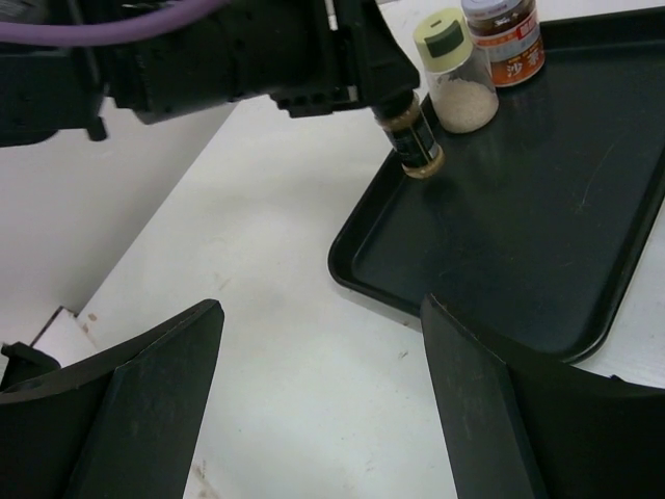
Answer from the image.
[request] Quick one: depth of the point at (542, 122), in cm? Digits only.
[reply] 38.3
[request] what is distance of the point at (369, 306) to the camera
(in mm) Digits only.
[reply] 376
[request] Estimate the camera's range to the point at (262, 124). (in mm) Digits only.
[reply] 670
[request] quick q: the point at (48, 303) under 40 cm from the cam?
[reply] nope
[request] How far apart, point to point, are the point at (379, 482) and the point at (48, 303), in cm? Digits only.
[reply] 64.8
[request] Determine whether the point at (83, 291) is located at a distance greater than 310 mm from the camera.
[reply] yep
